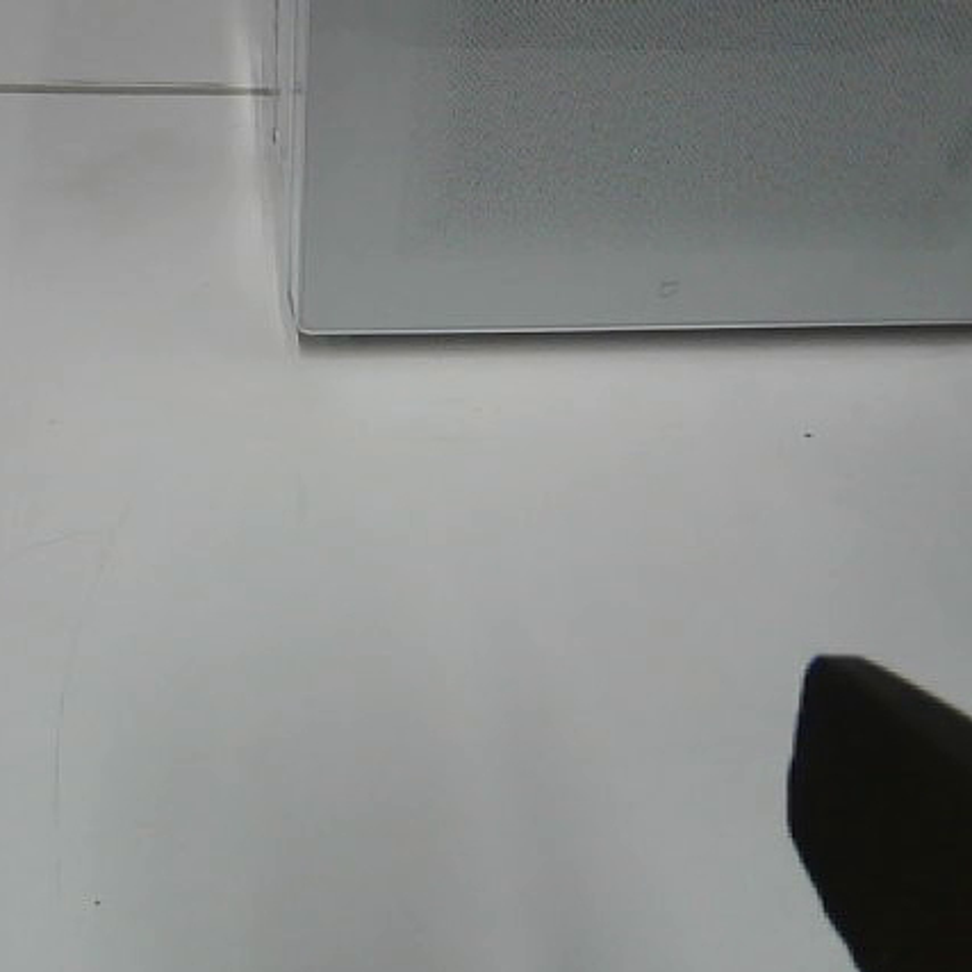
the microwave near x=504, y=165 L/R of the gripper: right
gripper-frame vertical shift to the microwave: up by 3.5 cm
the microwave along-axis offset from the jaw tips: 38.2 cm
